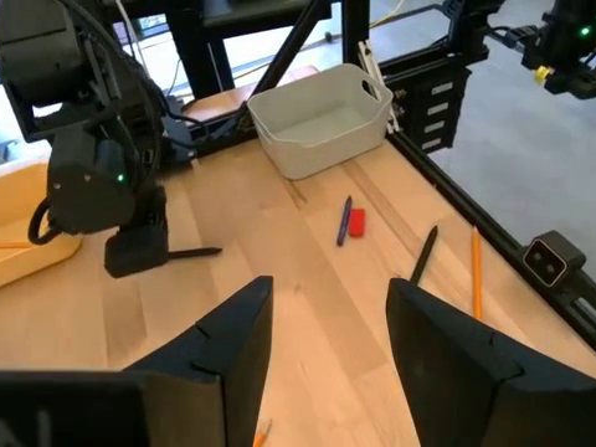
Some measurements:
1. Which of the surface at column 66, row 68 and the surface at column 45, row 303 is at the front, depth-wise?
surface at column 66, row 68
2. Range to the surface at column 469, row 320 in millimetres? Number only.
78
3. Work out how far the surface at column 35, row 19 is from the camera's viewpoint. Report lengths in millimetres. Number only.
324
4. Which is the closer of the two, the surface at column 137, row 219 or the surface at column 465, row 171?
surface at column 137, row 219
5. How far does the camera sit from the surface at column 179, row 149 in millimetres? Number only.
661
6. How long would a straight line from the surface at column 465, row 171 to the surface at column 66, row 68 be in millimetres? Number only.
1669
